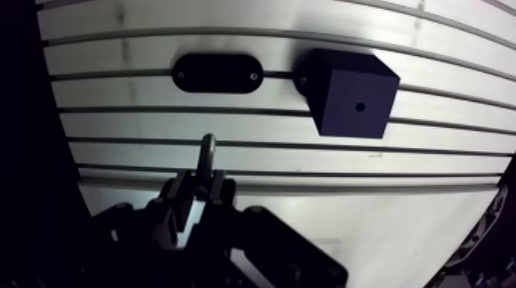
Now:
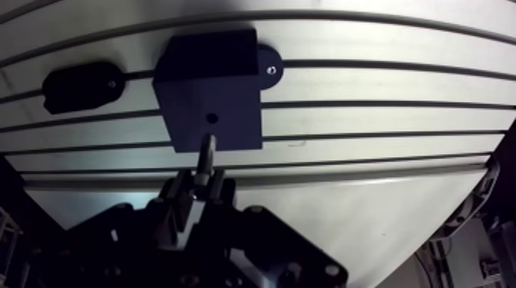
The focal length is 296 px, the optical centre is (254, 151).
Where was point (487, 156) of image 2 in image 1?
[499, 177]
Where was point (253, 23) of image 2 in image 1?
[373, 51]
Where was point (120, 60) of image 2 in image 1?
[261, 58]
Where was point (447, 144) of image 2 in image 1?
[472, 163]
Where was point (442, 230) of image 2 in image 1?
[458, 253]
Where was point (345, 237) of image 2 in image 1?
[384, 255]
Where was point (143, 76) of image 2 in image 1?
[281, 77]
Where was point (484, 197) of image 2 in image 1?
[495, 215]
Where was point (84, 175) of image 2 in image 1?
[162, 175]
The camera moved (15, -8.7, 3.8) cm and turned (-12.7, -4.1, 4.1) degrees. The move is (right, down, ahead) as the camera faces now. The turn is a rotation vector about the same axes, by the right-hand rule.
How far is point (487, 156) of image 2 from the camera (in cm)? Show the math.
In image 1: (499, 177)
Lens distortion: too large to triangulate
Depth by eye ~ 37.2 cm
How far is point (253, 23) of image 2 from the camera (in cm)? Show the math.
In image 1: (373, 51)
Lens distortion: too large to triangulate
Depth by eye ~ 22.9 cm
